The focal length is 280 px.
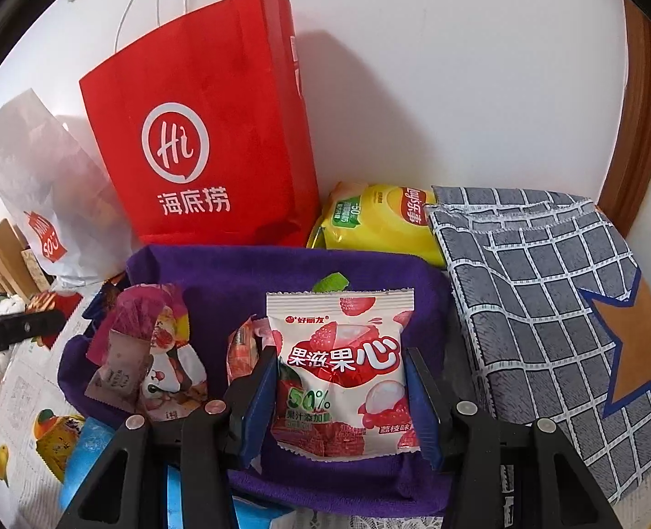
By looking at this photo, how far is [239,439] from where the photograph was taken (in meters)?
0.065

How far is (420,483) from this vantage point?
0.361ft

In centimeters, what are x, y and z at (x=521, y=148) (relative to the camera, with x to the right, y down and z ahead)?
(25.1, -15.7, 27.9)

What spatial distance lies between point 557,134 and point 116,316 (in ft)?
1.760

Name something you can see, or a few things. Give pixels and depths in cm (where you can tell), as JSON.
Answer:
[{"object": "purple cloth", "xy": [289, 268], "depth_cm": 27.1}, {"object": "grey checked cloth", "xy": [555, 299], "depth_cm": 19.5}, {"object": "yellow chip bag", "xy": [381, 222], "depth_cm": 27.8}, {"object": "blue tissue pack", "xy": [89, 455]}]

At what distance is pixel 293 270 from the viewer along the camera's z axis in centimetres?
27.1

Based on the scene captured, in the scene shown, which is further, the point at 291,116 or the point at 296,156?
the point at 296,156

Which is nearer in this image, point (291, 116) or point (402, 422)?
point (402, 422)

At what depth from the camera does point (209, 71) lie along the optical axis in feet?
0.554

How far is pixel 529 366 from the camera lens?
147mm

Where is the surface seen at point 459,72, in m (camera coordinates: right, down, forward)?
(0.145, -0.219, 0.237)

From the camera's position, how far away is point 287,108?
0.207 metres

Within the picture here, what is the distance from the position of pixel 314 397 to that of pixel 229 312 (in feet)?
0.597

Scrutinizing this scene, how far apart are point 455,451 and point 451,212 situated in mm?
237

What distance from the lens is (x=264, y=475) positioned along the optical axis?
0.146 m

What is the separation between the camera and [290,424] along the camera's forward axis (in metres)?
0.096

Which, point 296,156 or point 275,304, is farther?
point 296,156

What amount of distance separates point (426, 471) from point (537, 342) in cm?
13.3
